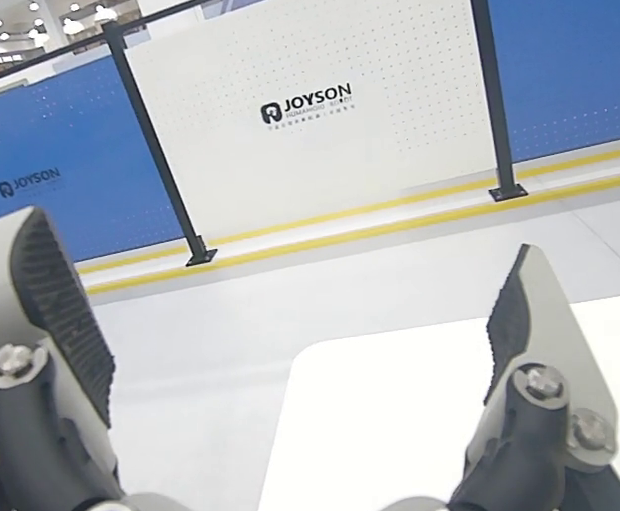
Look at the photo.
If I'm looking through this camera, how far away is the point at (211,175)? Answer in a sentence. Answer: The estimated depth of the point at (211,175) from the camera is 2.15 m.
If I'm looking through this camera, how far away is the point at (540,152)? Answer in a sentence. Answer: The estimated depth of the point at (540,152) from the camera is 2.07 m.
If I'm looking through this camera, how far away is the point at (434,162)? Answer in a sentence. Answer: The estimated depth of the point at (434,162) from the camera is 2.11 m.
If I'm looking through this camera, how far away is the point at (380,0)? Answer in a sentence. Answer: The estimated depth of the point at (380,0) from the camera is 1.81 m.
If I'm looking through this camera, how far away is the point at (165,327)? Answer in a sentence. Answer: The estimated depth of the point at (165,327) from the camera is 1.85 m.
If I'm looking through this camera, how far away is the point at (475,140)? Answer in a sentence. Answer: The estimated depth of the point at (475,140) from the camera is 2.06 m.
